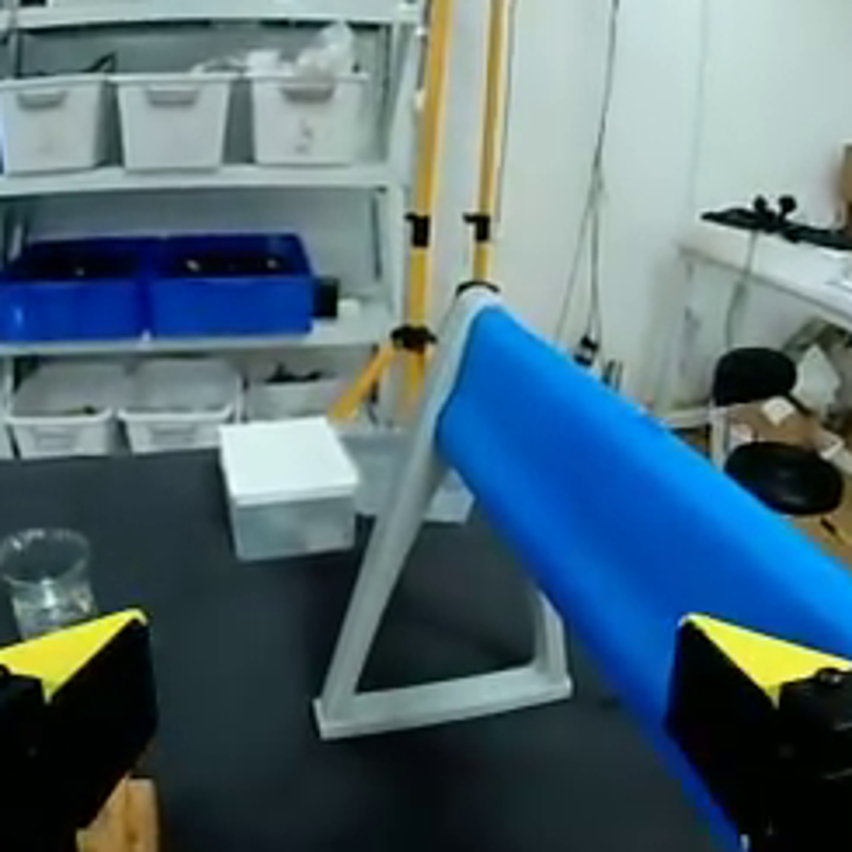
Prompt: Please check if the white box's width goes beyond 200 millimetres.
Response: No.

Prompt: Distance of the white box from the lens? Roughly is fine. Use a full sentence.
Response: In camera coordinates, the white box has a depth of 568 millimetres.

